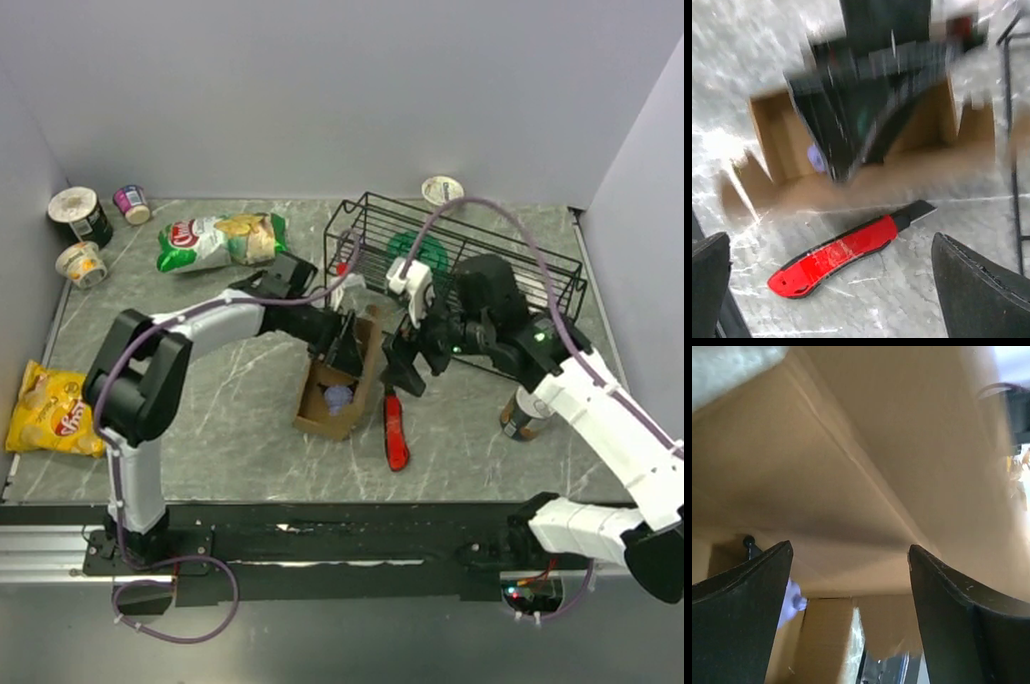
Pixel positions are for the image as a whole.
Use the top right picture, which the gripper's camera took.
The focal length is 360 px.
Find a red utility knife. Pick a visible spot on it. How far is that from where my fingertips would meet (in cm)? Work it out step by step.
Where the fingertips would meet: pixel (829, 242), depth: about 14.9 cm
Red utility knife: pixel (841, 252), depth: about 36.3 cm
Forward = object depth - fingertip depth = 36.3 - 14.9 = 21.4 cm
Right of the fingertips: about 0.3 cm
Down from the fingertips: about 3.7 cm
Distance = sqrt(forward^2 + right^2 + down^2) = sqrt(21.4^2 + 0.3^2 + 3.7^2) = 21.7 cm
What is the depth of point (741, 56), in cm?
40.3
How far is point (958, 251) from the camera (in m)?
0.118
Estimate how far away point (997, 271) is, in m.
0.100
